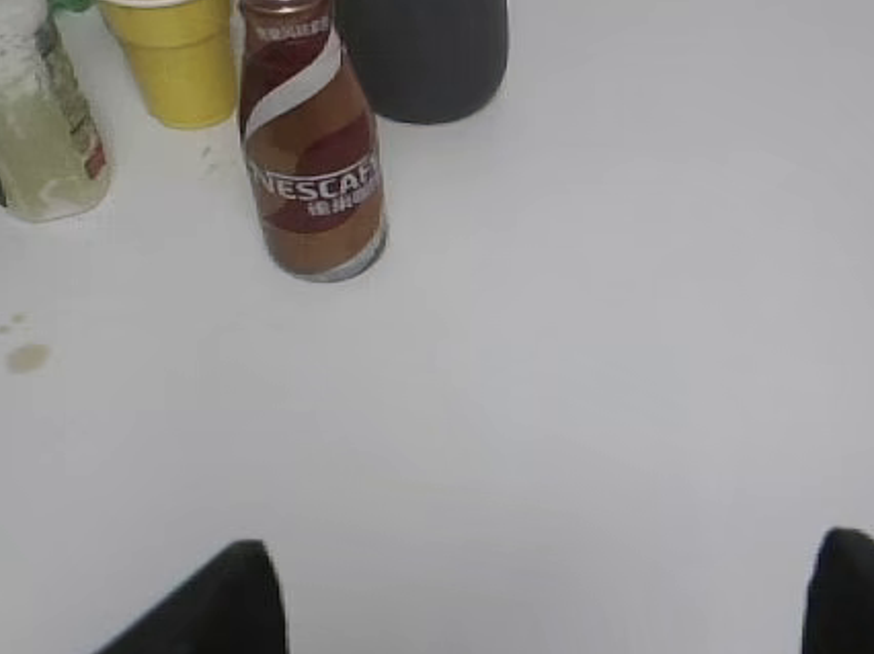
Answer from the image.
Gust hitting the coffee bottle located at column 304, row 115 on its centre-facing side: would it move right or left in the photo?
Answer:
left
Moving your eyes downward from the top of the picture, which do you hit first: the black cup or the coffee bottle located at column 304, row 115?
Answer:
the black cup
